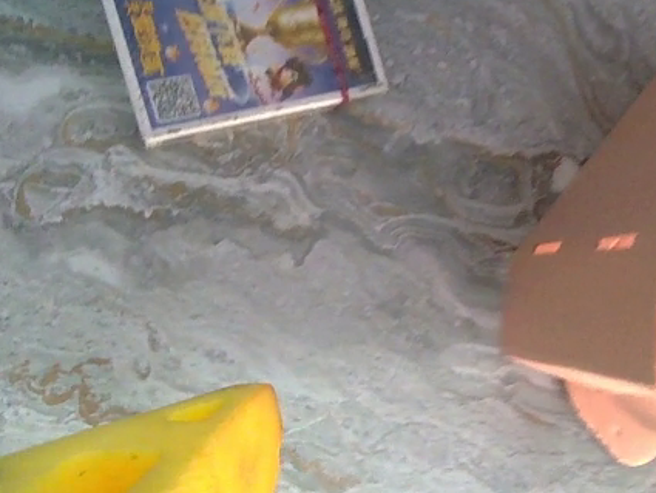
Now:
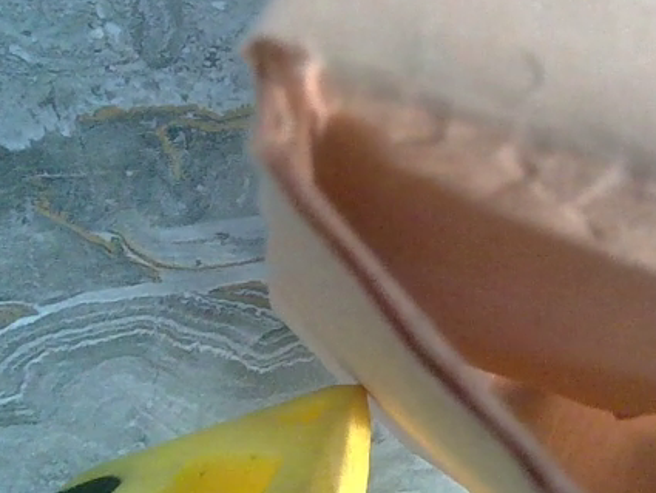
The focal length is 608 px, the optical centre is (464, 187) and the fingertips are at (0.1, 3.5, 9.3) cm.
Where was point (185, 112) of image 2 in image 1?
[482, 148]
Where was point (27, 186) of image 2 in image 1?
[418, 160]
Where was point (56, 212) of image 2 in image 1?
[425, 175]
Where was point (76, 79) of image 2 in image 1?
[446, 119]
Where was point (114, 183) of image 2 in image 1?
[448, 171]
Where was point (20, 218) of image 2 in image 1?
[413, 173]
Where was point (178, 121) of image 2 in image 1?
[478, 152]
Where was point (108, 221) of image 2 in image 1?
[442, 187]
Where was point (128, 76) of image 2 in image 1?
[465, 125]
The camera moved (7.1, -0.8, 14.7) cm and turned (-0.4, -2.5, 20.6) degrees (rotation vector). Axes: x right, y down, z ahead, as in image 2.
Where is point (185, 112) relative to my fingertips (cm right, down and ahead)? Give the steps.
In image 1: (482, 148)
Lens distortion: small
Corrected for the turn = (482, 148) rotated by (0.4, 2.5, -20.6) degrees = (492, 135)
Disparity in x = 492 − 185 = 307 px
Pixels from centre = 492 − 464 = 28 px
Depth = (focal length × move right − pixels from centre × move ahead) ÷ disparity = (608 × 7.1 − 28 × 14.7) ÷ 307 = (4316.8 − 411.6) ÷ 307 = 3905.2 ÷ 307 = 12.7 cm
Right of the camera = (x − centre x) × depth ÷ focal length = (185 − 464) × 12.7 ÷ 608 = -5.8 cm
Down from the camera = (y − centre y) × depth ÷ focal length = (112 − 187) × 12.7 ÷ 608 = -1.6 cm
Offset = (right, down, depth) − fingertips = (-5.8, -1.6, 12.7) − (0.1, 3.5, 9.3) = (-5.9, -5.1, 3.4) cm
Between the fingers? no
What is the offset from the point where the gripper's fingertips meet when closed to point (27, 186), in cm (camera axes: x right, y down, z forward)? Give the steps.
In image 1: (418, 160)
Lens distortion: small
Corrected for the turn = (418, 160) rotated by (0.4, 2.5, -20.6) degrees = (437, 169)
Disparity in x = 437 − 27 = 410 px
Pixels from centre = 437 − 464 = -27 px
Depth = (focal length × move right − pixels from centre × move ahead) ÷ disparity = (608 × 7.1 − (-27) × 14.7) ÷ 410 = (4316.8 − (-396.9)) ÷ 410 = 4713.7 ÷ 410 = 11.5 cm
Right of the camera = (x − centre x) × depth ÷ focal length = (27 − 464) × 11.5 ÷ 608 = -8.3 cm
Down from the camera = (y − centre y) × depth ÷ focal length = (186 − 187) × 11.5 ÷ 608 = 0.0 cm
Offset = (right, down, depth) − fingertips = (-8.3, 0.0, 11.5) − (0.1, 3.5, 9.3) = (-8.4, -3.5, 2.2) cm
Between the fingers? no
